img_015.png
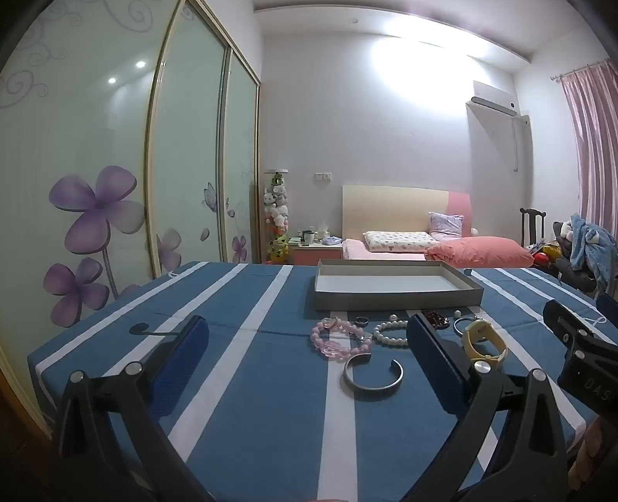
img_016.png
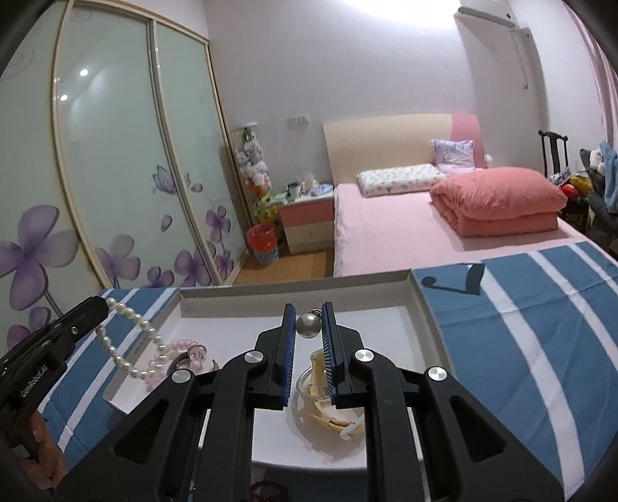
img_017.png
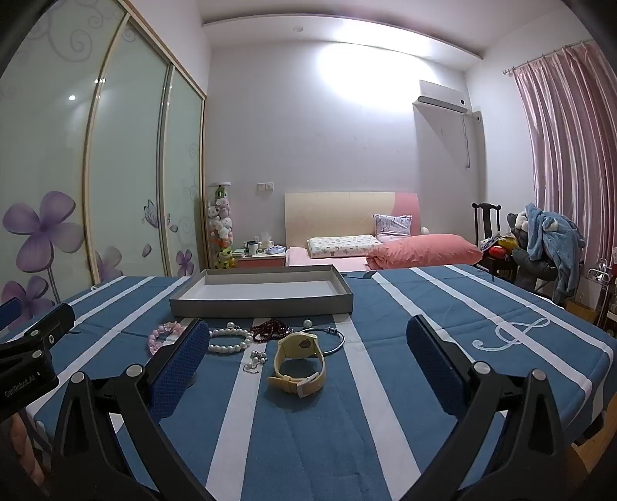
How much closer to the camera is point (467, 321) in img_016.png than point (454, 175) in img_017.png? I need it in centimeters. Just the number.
228.1
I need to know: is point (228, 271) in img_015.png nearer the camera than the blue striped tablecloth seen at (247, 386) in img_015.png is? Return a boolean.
false
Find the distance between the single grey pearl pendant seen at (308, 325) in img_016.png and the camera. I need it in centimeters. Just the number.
11.8
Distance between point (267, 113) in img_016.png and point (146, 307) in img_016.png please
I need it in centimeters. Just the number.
202.0
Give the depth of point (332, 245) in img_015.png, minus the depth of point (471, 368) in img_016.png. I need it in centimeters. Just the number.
202.9
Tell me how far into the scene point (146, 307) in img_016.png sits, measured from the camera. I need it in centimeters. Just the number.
36.0
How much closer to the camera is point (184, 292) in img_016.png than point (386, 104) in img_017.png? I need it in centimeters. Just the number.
198.4
